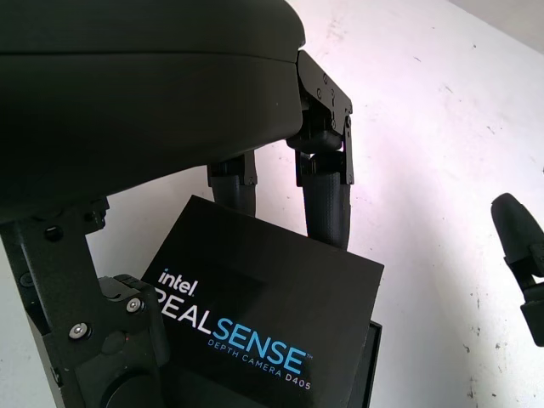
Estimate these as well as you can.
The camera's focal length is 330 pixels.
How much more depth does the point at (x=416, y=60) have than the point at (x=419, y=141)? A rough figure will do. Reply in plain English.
The gap is 48 mm.
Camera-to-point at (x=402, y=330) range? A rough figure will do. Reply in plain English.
Maybe 240 mm.
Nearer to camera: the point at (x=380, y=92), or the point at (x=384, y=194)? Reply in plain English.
Should be the point at (x=384, y=194).
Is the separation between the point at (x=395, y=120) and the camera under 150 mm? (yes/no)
no
